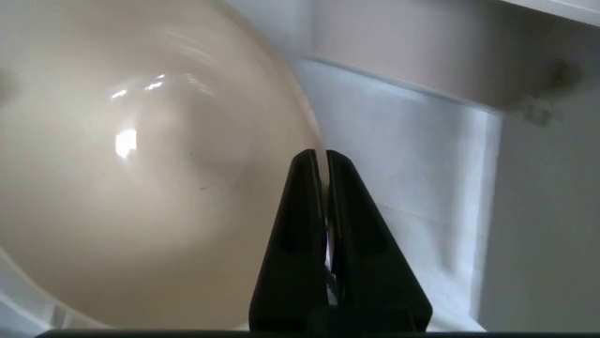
Looking at this photo, is the spot at (437, 215) or the spot at (351, 42) farther from where the picture was taken? -> The spot at (437, 215).
Which is farther from the spot the photo was taken from, the spot at (424, 233) or the spot at (517, 70)? -> The spot at (424, 233).
how far away is the spot at (437, 215) from the spot at (424, 233) -> About 2.0 inches.
How far from the camera would you say the spot at (402, 240) is? -> About 28.2 inches.
